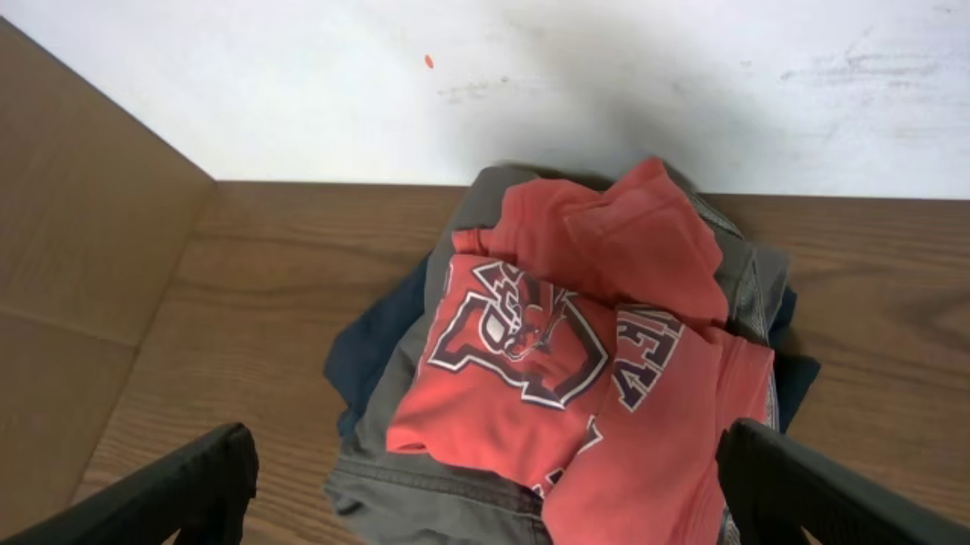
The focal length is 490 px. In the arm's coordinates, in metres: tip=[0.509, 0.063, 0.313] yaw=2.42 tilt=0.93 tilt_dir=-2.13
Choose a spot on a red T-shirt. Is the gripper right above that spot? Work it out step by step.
Red T-shirt: at (581, 391)
Going straight down, the gripper lands at: (557, 487)
Gap right in the image ≈ 0.015 m
Gap up in the image ≈ 0.048 m
Image right, in the arm's axes = (cos(yaw), sin(yaw)) = (cos(2.42), sin(2.42)) = (-0.751, 0.661)
Image up, in the arm's axes = (-sin(yaw), cos(yaw)) = (-0.661, -0.751)
Move = gap right × image right + gap up × image up = 0.015 × (-0.751, 0.661) + 0.048 × (-0.661, -0.751) = (-0.043, -0.026) m
New position = tip + move = (0.509, 0.063) + (-0.043, -0.026) = (0.466, 0.037) m
Length of the move = √((-0.043)² + (-0.026)²) = 0.050 m
Lined up (within 0.02 m)? 0.050 ≥ 0.02, so no
